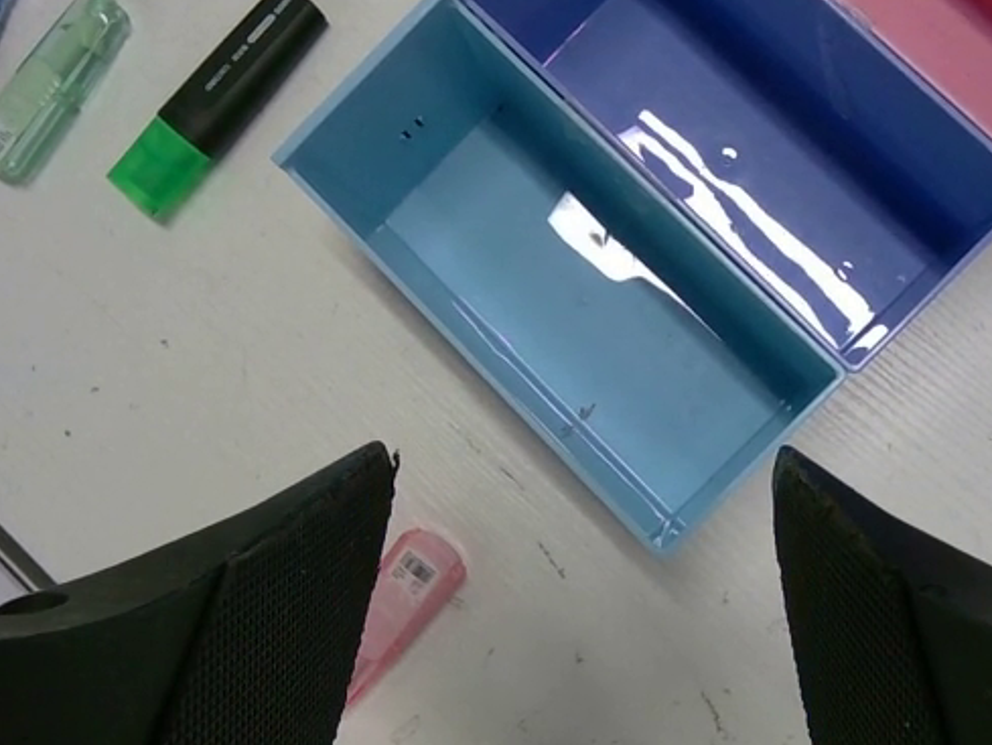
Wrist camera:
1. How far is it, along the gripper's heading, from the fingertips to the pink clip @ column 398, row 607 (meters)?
about 0.035 meters
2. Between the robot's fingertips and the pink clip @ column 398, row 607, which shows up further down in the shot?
the pink clip @ column 398, row 607
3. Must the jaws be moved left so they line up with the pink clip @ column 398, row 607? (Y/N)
Y
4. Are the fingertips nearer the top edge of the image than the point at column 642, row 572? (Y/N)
Y
